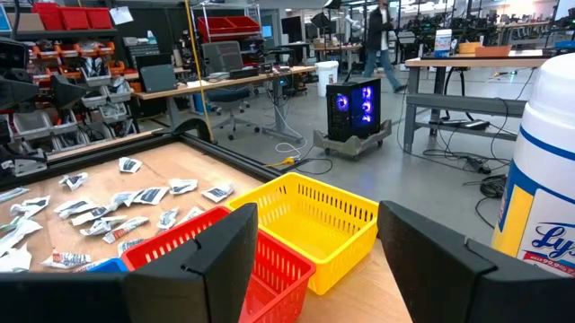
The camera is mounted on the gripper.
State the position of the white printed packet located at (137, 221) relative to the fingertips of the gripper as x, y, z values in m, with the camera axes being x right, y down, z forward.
(-0.230, 0.064, 0.308)

